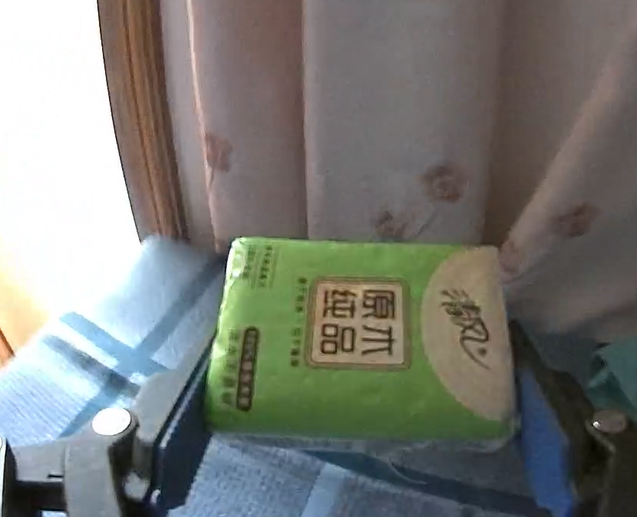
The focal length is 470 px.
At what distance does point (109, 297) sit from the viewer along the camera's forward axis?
0.25 m

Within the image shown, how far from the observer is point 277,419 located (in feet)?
0.30

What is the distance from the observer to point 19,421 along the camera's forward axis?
0.592 ft

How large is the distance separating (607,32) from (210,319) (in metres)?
0.22

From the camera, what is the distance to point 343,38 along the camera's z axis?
0.15 metres

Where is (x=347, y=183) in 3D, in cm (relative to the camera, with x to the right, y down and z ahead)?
(1.2, -3.2, 20.3)

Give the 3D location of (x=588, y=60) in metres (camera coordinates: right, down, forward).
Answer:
(0.098, -0.071, 0.140)

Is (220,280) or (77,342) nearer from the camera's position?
(77,342)

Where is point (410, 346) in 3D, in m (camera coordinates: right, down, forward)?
(0.019, 0.019, 0.096)

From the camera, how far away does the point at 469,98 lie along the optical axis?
16.3 centimetres

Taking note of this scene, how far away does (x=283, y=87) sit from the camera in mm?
182

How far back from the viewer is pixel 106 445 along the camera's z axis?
0.07 m

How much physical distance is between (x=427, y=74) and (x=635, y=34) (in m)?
0.08

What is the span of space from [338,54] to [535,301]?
0.468 ft

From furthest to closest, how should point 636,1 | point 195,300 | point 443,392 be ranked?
point 195,300 → point 636,1 → point 443,392

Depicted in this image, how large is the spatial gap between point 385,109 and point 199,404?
12.9 cm

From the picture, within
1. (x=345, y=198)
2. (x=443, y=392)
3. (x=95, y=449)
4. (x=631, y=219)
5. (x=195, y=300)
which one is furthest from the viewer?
(x=195, y=300)

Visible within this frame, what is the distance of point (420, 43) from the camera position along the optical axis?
151mm

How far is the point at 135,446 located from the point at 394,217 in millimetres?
158

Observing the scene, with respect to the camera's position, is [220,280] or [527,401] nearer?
[527,401]

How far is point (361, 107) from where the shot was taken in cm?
17.4

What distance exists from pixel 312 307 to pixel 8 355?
3.956 ft
